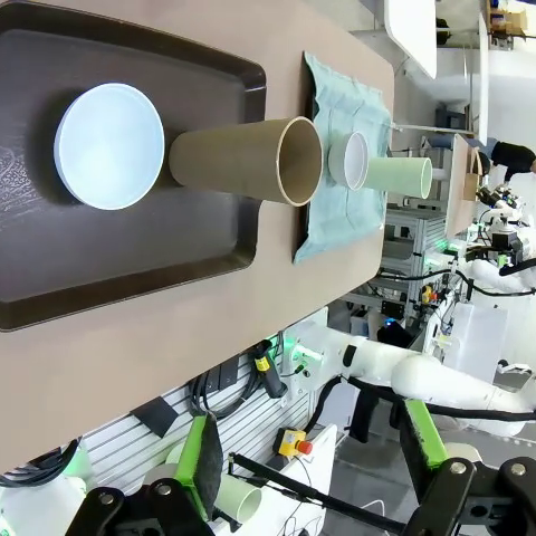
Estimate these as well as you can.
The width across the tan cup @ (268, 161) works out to 7.1 cm.
